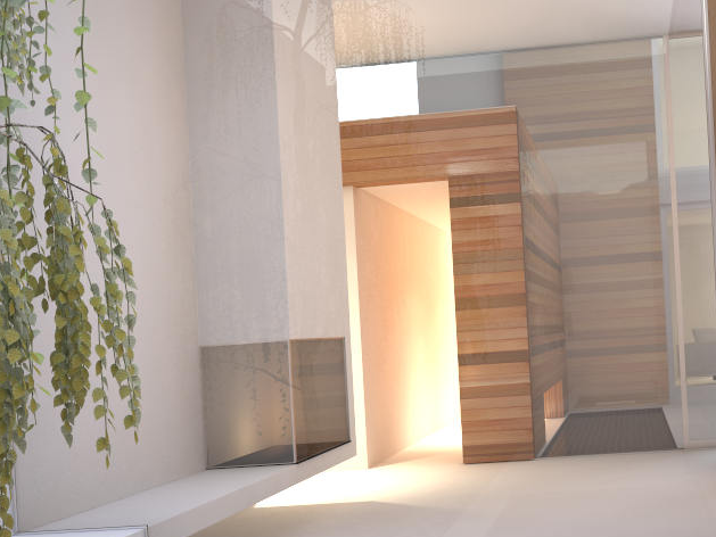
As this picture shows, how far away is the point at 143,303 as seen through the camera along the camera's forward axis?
12.0ft

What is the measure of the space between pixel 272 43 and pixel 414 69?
525 millimetres

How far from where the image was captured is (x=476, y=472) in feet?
10.8

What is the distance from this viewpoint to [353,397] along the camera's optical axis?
11.3 feet

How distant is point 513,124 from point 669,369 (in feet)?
3.33

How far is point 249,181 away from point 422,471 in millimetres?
1213

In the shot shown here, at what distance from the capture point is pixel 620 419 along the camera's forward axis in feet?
10.4

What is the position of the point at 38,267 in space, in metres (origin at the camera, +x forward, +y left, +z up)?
(3.79, 1.13, -0.01)

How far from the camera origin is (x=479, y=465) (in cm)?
329

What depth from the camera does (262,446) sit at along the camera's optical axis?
352 centimetres

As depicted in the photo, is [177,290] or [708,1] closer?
[708,1]

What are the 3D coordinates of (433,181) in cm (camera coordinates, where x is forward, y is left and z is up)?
(340, -26, 30)

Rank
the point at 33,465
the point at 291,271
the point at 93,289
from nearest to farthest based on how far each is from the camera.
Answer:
1. the point at 93,289
2. the point at 291,271
3. the point at 33,465

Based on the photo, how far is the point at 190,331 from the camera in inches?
142

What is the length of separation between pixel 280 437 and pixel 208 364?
37 cm

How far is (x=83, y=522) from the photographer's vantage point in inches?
145

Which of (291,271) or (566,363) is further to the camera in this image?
(291,271)

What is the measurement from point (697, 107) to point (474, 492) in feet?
5.01

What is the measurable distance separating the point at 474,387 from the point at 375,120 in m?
1.01

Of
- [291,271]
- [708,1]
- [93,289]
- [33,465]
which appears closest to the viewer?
[93,289]

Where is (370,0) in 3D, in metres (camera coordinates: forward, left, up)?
(3.51, -0.04, 0.94)

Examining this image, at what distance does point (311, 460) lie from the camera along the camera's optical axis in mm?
3463

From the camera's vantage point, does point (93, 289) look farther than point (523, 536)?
No
